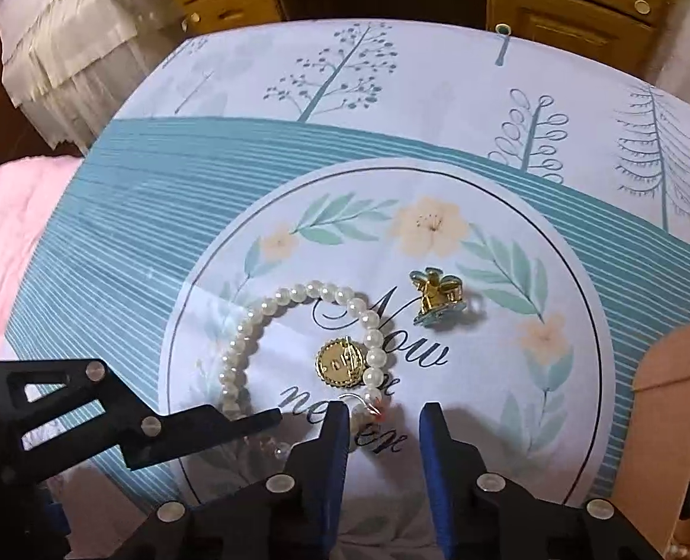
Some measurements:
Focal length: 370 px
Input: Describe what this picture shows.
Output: A black gripper reaches over a table covered with a teal and white cloth printed with trees and a floral wreath, on which lie a string of white pearl-like beads, a round gold piece and a small gold and teal hair-clip-like item.
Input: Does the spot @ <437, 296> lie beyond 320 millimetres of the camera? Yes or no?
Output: no
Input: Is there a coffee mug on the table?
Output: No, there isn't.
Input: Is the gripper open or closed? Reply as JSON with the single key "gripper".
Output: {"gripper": "open"}
